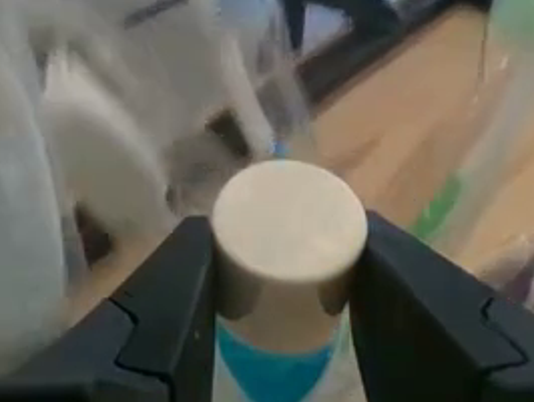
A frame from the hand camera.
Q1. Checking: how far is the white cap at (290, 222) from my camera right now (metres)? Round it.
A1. about 0.09 metres

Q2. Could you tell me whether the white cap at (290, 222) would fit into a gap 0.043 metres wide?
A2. yes

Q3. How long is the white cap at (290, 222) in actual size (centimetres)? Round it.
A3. about 3 centimetres

